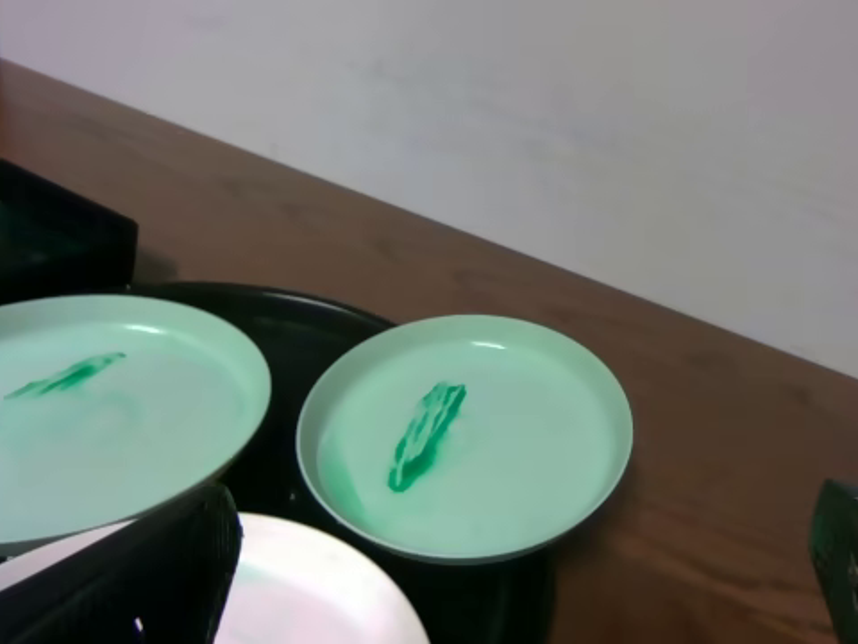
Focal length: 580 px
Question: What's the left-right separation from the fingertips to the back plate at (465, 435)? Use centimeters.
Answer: 2.9cm left

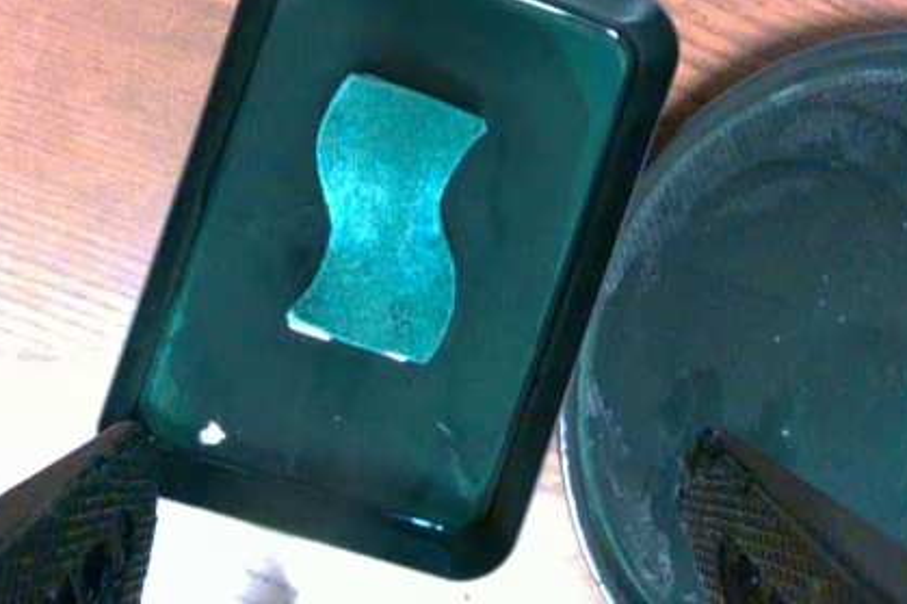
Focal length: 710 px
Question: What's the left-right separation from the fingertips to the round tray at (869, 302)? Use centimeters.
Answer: 23.1cm right

